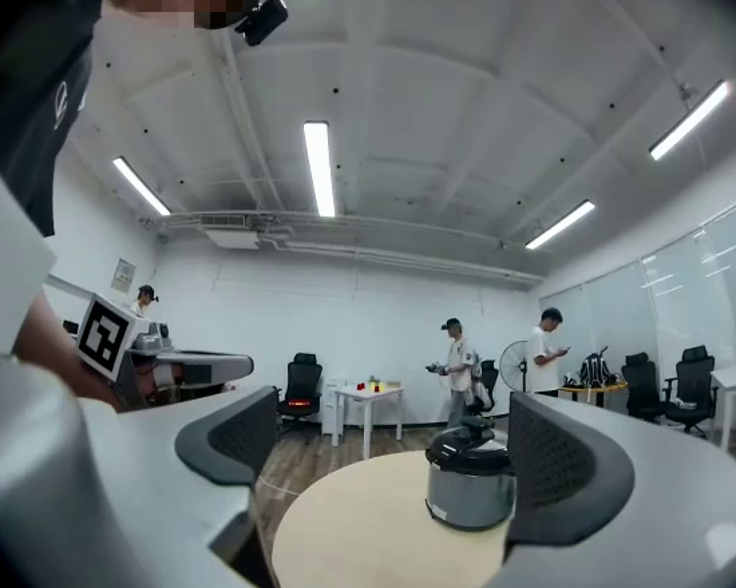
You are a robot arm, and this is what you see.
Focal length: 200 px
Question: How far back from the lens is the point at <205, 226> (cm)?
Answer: 279.4 cm

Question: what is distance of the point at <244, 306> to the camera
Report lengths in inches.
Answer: 132.5 in

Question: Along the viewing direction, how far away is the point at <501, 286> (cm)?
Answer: 384.2 cm

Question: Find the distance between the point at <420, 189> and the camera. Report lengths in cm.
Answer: 308.9 cm

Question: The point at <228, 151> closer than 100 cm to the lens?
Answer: No

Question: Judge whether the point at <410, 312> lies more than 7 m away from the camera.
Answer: No

